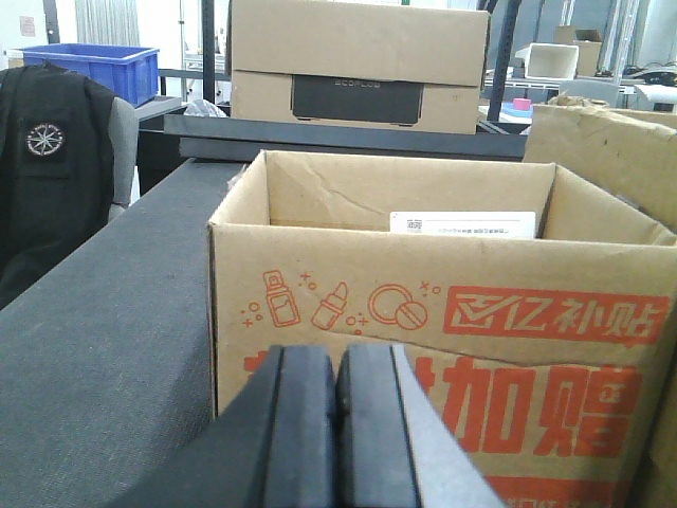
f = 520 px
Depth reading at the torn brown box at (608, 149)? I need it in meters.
0.317 meters
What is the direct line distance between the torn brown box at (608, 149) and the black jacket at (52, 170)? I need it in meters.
1.074 meters
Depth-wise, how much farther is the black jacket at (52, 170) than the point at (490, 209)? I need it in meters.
0.728 meters
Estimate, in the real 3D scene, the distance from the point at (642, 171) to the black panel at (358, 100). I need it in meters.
0.791 meters
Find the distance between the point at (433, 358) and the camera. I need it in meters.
0.231 meters
